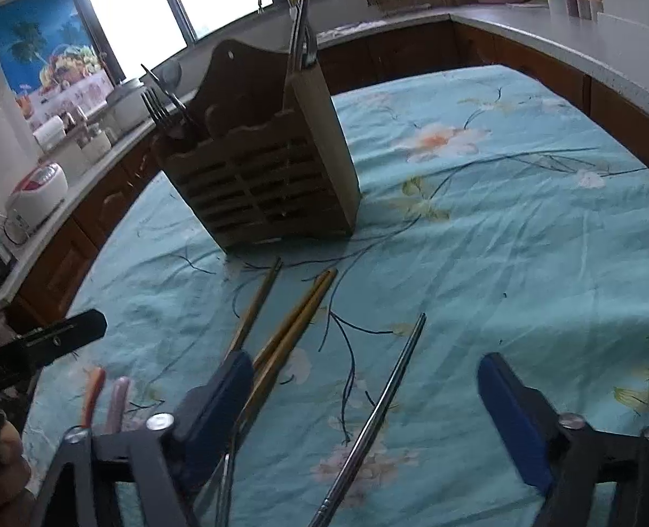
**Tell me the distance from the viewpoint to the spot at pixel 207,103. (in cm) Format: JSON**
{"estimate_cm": 24.9}

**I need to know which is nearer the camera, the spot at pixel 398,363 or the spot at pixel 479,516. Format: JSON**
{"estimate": "spot at pixel 479,516"}

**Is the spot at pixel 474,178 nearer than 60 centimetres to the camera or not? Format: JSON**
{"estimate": true}

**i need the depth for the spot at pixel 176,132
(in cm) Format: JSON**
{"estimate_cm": 24.5}

